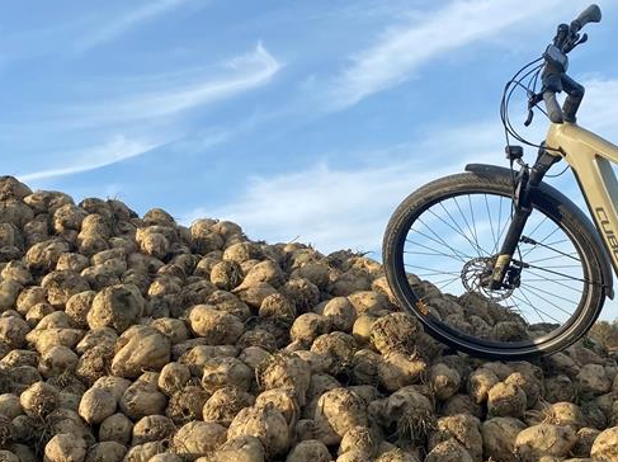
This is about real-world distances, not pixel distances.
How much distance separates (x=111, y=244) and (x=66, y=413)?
6.90 feet

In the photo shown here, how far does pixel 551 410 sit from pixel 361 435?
3.59 ft

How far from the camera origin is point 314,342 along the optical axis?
571 cm

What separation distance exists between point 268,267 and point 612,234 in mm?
2328

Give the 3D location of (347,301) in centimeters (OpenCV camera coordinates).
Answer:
(25, 46, 605)

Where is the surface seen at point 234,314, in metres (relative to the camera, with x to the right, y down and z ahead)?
(-0.47, 0.53, 5.99)

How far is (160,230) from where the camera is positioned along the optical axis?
7.31 metres

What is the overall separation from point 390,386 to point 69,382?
1.93 meters

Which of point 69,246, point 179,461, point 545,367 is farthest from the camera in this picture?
point 69,246

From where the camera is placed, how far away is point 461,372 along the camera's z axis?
5.48 meters

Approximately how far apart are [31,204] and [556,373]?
4602 mm

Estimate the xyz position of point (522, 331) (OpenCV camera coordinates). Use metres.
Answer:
(1.44, 0.68, 6.23)

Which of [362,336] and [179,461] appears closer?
[179,461]

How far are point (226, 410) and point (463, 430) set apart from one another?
1266 mm

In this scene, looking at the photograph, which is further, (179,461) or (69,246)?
(69,246)

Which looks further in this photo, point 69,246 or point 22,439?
point 69,246

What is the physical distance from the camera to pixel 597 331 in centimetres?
1093

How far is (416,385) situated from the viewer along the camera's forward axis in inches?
208

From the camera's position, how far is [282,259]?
7154mm

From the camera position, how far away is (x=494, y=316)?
6410 mm

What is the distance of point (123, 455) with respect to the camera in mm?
5154

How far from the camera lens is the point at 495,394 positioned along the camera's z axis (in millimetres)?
5122

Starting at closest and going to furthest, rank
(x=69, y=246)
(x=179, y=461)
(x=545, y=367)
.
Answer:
(x=179, y=461) < (x=545, y=367) < (x=69, y=246)
